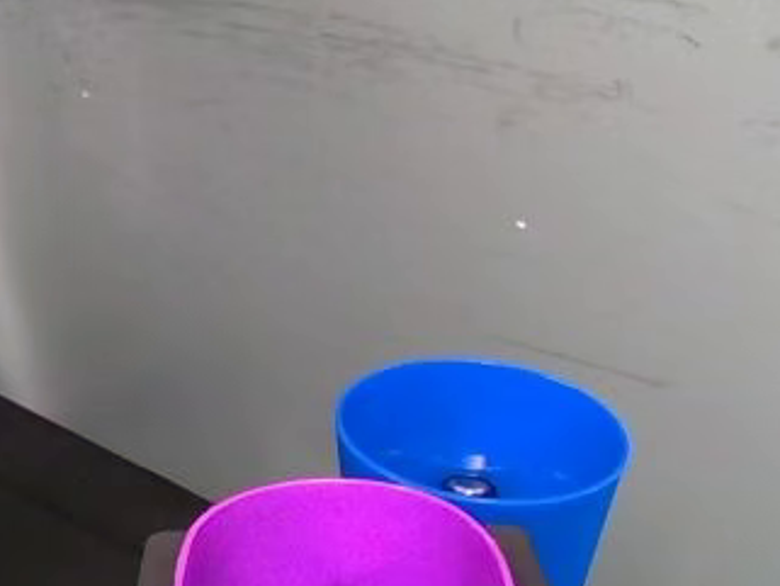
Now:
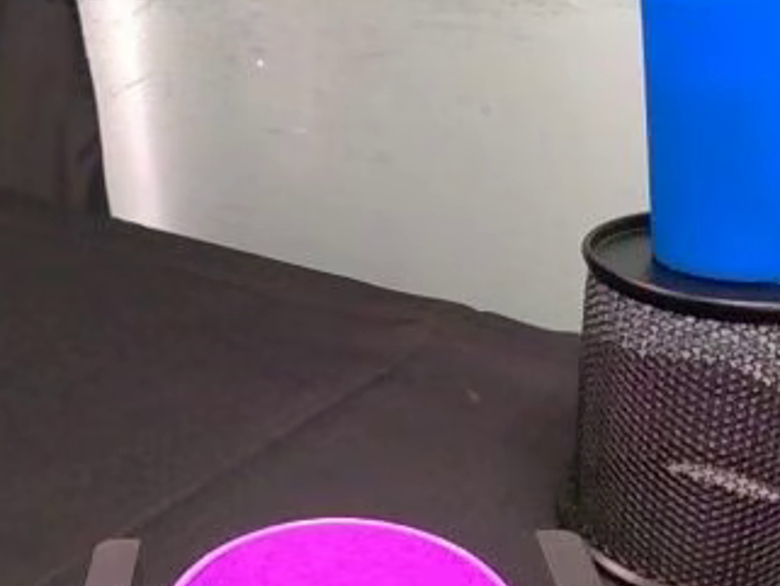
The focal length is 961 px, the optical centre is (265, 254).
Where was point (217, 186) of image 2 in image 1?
[51, 218]
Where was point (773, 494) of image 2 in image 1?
out of view
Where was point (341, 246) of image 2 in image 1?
[181, 295]
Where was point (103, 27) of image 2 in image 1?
out of view
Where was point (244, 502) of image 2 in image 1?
out of view
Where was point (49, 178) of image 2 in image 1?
out of view
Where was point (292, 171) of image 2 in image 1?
[127, 213]
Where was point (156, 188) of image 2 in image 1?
out of view
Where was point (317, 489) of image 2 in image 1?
out of view
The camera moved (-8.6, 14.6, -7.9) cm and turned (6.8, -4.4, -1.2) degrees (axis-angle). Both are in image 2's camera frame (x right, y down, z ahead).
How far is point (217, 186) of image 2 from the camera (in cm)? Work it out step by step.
Same point in image 1: (51, 218)
Lens distortion: small
Corrected for the turn = (51, 218) rotated by (-6.8, 4.4, 1.2) degrees = (127, 328)
Disparity in y = 328 - 186 = 142 px
Pixels from centre = 328 - 254 = 74 px
Depth = (focal length × move down - pixels from centre × move ahead) / disparity = (961 × 14.6 - 74 × (-7.9)) / 142 = (14030.6 - (-584.6)) / 142 = 14615.2 / 142 = 102.9 cm
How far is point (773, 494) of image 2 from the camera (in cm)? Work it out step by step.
Same point in image 1: out of view, so can't triangulate
Depth ≈ 26.2 cm
